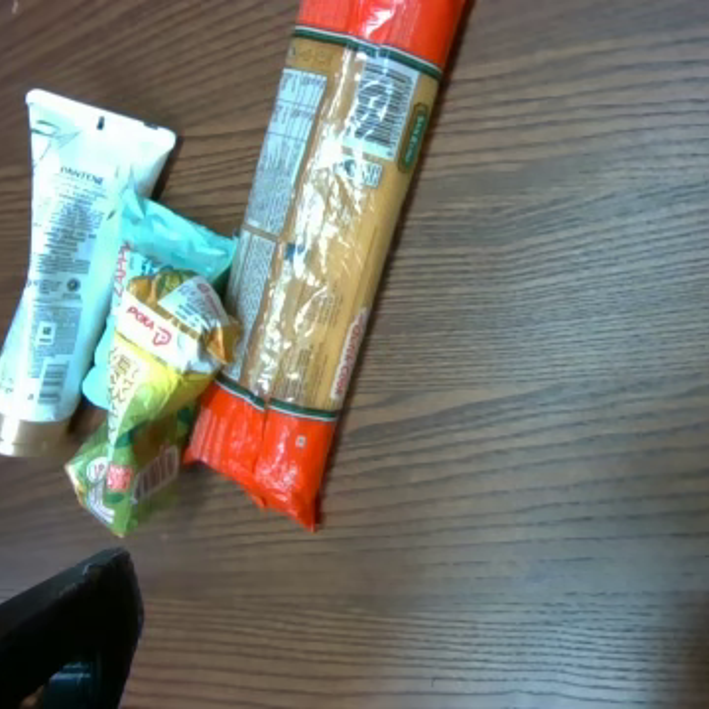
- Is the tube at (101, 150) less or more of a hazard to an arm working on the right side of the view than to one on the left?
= less
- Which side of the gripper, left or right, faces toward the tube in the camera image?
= left
